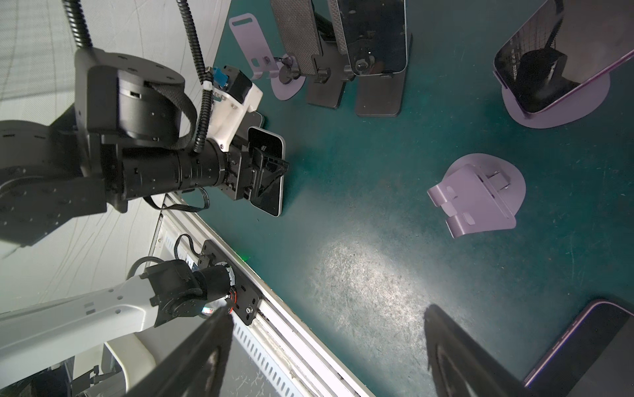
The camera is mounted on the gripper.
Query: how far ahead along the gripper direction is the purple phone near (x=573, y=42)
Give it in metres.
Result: 0.141
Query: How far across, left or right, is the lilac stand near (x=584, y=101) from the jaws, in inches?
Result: 10.4 to the right
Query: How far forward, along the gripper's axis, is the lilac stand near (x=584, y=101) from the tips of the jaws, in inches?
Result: 6.9
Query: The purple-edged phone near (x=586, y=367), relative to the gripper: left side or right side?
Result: right
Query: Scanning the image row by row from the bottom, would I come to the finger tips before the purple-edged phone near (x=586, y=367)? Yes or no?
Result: no
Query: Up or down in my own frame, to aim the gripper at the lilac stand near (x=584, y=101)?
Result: up
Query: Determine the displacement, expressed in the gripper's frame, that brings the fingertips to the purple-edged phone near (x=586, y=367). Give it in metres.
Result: 0.249 to the right, 0.150 down, 0.054 forward
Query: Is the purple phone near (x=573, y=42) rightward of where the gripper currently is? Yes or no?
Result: yes
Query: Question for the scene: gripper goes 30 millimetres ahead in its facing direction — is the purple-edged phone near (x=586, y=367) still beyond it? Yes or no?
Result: yes
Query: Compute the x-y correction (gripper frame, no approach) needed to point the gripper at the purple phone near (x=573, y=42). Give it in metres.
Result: 0.195 to the right, 0.108 up
